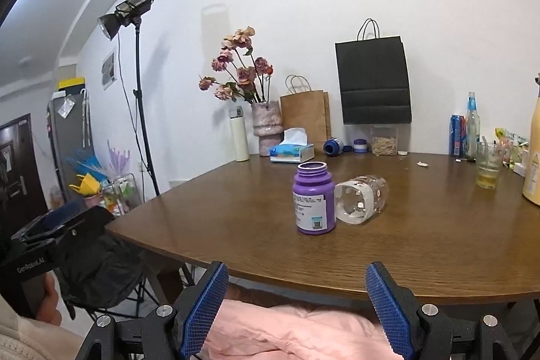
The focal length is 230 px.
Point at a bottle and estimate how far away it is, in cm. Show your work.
Position in the image: (313, 198)
Edges: (313, 161), (314, 235)
Size in the image = sqrt((314 - 313)^2 + (235 - 161)^2) = 74 px
Physical size: about 11.1 cm
Distance = focal length * physical size / size in the image = 230 * 11.1 / 74 = 34.5 cm
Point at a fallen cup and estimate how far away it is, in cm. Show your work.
Position in the image: (360, 199)
Edges: (360, 176), (364, 222)
Size in the image = sqrt((364 - 360)^2 + (222 - 176)^2) = 46 px
Physical size: about 7.4 cm
Distance = focal length * physical size / size in the image = 230 * 7.4 / 46 = 37.0 cm
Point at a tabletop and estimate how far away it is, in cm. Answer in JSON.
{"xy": [413, 247], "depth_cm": 28.0}
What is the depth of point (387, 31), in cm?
68.3
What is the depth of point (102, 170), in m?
1.710
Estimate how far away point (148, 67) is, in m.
1.176
